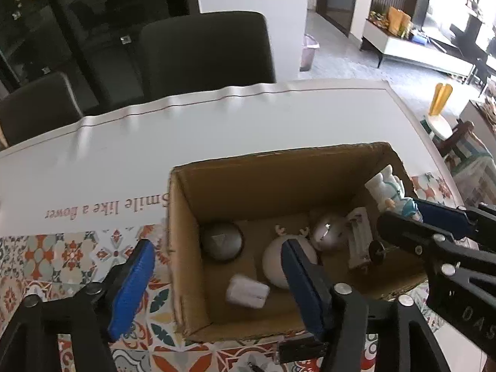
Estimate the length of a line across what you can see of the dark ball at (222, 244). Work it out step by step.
Real size ≈ 5.1 cm
Edges: (222, 222), (222, 261)
Size in pixels = 261 − 222 = 39 px
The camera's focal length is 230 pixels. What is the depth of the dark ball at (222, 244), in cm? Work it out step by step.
Distance from the camera = focal length × real size / size in pixels = 230 × 5.1 / 39 = 30.1 cm
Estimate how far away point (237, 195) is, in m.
0.255
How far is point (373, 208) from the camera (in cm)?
24.7
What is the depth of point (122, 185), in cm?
39.1
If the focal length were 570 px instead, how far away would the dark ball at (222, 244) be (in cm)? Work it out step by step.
Distance from the camera = focal length × real size / size in pixels = 570 × 5.1 / 39 = 74.5 cm
